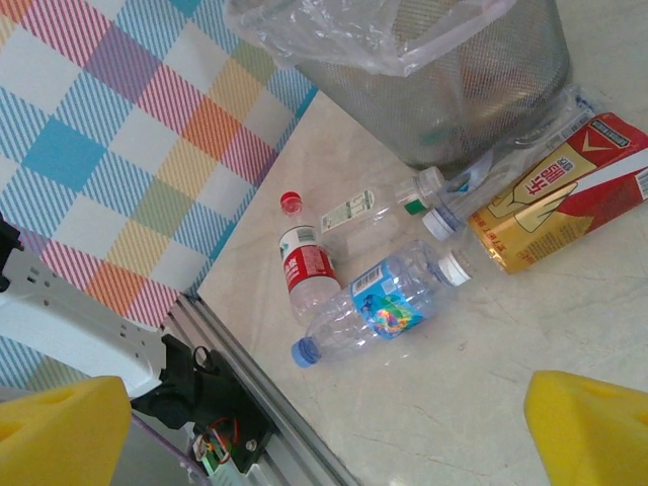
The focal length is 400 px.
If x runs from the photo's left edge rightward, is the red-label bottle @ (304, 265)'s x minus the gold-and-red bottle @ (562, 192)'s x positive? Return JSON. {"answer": "no"}
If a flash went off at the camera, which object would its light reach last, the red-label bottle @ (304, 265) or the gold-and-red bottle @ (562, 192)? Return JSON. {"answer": "the red-label bottle"}
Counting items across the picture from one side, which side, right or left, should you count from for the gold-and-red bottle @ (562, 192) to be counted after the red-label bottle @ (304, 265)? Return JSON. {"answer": "left"}
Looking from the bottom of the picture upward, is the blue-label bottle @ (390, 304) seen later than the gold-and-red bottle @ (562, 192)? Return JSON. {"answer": "no"}
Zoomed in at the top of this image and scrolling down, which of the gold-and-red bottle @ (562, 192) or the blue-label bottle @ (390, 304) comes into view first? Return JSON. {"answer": "the gold-and-red bottle"}
